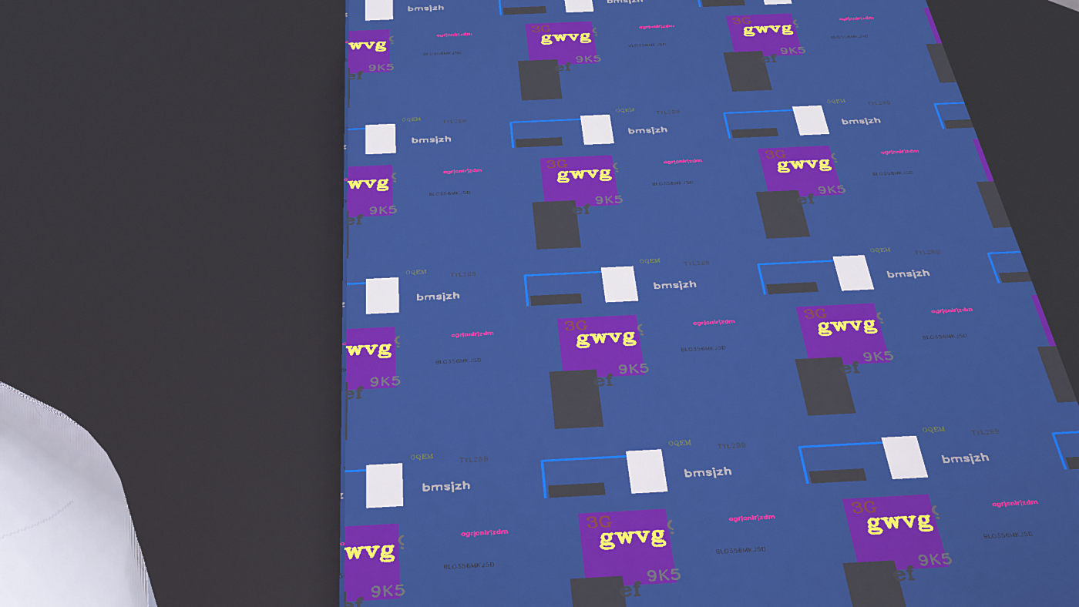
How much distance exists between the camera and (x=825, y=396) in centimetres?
37.7

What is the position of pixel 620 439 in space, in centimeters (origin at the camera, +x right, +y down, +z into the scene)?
(1.7, 2.9, 36.9)

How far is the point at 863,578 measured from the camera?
0.34m

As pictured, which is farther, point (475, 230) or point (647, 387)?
point (475, 230)

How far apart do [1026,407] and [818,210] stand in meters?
0.07

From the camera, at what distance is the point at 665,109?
0.44 metres

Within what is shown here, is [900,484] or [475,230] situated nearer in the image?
[900,484]

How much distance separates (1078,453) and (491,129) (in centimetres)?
16.6

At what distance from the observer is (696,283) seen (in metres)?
0.40

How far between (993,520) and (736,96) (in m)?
0.14

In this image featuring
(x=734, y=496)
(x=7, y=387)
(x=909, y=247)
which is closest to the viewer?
(x=7, y=387)

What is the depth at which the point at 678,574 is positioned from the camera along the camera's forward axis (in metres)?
0.34

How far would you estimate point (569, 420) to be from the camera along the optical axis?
372 mm

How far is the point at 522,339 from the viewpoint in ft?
1.27

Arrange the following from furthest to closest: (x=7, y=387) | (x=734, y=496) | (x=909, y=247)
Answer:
(x=909, y=247) > (x=734, y=496) > (x=7, y=387)

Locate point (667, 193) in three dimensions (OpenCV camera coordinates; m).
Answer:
(0.032, -0.027, 0.422)

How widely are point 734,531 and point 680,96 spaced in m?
0.14

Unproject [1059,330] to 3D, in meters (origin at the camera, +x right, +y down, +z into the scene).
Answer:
(0.128, 0.007, 0.421)

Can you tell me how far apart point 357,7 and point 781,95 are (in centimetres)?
12.0

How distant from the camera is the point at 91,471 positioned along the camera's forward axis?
23.6 centimetres

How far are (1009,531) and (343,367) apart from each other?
0.486 ft

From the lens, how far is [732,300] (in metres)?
0.40

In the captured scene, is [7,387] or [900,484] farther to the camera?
[900,484]
